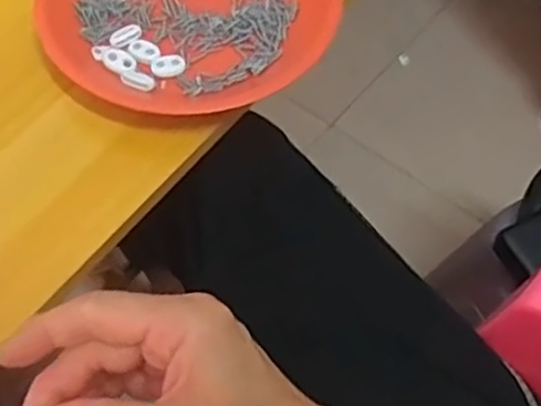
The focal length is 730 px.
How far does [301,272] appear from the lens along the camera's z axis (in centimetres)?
47.4

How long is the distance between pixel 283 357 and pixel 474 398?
115 millimetres

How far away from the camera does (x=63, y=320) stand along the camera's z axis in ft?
0.92

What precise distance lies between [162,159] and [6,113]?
109 millimetres

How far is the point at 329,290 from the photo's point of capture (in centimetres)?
46.7

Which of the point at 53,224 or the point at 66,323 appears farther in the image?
the point at 53,224

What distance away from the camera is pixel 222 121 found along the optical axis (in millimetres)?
454

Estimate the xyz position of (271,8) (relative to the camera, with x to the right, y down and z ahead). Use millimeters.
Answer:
(-2, -130, 499)

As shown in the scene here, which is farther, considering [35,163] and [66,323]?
[35,163]

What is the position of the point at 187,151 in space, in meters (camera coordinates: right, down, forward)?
(-0.054, -0.032, 0.453)

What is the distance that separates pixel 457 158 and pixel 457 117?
66 millimetres

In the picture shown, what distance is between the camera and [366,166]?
3.356 feet

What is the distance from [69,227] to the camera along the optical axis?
43.8cm

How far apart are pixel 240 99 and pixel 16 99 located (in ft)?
0.48

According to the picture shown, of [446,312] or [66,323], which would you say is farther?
[446,312]

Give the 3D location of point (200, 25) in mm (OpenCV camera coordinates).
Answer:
(-49, -117, 487)

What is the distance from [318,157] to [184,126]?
0.59 m

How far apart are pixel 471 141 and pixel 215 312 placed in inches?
33.52

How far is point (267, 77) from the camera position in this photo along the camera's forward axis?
1.528 feet

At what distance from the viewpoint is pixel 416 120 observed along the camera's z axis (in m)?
1.14

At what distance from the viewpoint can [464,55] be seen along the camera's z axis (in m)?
1.12
